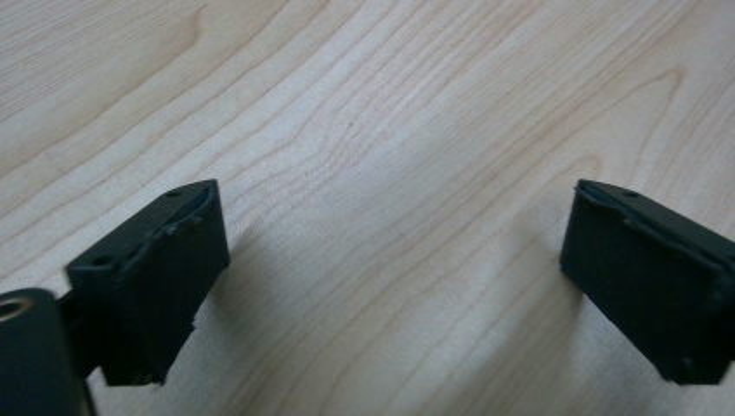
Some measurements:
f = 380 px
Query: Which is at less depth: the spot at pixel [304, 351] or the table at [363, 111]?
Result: The spot at pixel [304, 351] is nearer.
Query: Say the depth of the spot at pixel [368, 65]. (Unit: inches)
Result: Depth: 4.9 inches.
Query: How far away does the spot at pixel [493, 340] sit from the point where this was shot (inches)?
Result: The camera is 3.5 inches from the spot at pixel [493, 340].
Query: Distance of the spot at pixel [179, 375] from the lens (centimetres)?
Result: It's 8.7 centimetres away.
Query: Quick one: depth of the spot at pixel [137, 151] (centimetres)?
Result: Its depth is about 11.0 centimetres.
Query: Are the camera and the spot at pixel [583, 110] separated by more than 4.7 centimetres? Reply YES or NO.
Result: YES.
